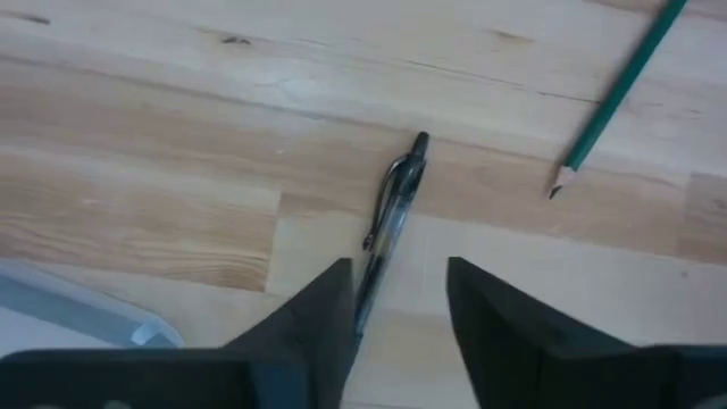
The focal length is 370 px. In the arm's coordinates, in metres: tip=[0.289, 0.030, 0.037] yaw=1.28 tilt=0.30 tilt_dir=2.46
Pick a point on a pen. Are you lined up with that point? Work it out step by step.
Pen: at (391, 210)
Where the gripper would land: (374, 238)
Gap right in the picture ≈ 0.008 m
Gap up in the picture ≈ 0.012 m
Picture right, in the arm's axes = (cos(yaw), sin(yaw)) = (cos(1.28), sin(1.28)) = (0.287, 0.958)
Picture up, in the arm's axes = (-sin(yaw), cos(yaw)) = (-0.958, 0.287)
Move = gap right × picture right + gap up × picture up = 0.008 × (0.287, 0.958) + 0.012 × (-0.958, 0.287) = (-0.009, 0.011) m
New position = tip + move = (0.289, 0.030) + (-0.009, 0.011) = (0.280, 0.041) m
Distance to move = √((-0.009)² + 0.011²) = 0.014 m
Lined up (within 0.02 m)? 0.014 < 0.02, so yes
